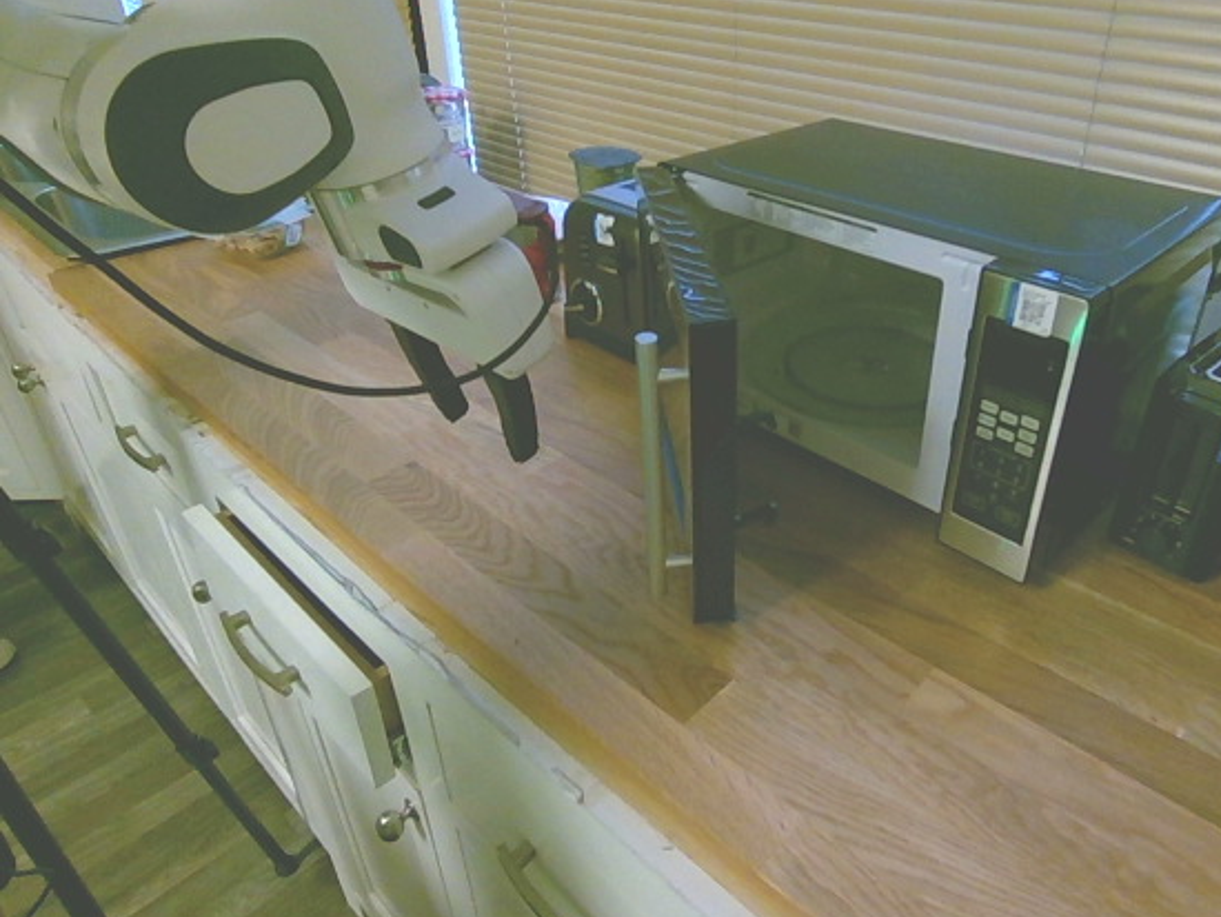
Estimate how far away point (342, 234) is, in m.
0.507
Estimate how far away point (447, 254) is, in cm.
47.6
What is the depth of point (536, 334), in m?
0.522
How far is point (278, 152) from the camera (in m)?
0.419
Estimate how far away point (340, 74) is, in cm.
44.8
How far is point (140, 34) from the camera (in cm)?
39.8
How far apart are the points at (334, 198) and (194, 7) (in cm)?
11.4
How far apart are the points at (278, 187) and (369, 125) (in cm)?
7.0
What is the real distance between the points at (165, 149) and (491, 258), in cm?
16.4
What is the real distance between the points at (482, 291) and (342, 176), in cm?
9.7
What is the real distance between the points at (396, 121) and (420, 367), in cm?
21.2
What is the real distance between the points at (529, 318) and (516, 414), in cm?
9.6
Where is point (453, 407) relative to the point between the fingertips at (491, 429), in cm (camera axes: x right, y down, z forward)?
-3.3, -1.6, 1.7
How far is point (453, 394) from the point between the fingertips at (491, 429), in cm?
4.3
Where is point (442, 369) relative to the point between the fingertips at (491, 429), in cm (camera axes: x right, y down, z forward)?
-3.6, -4.4, -0.1
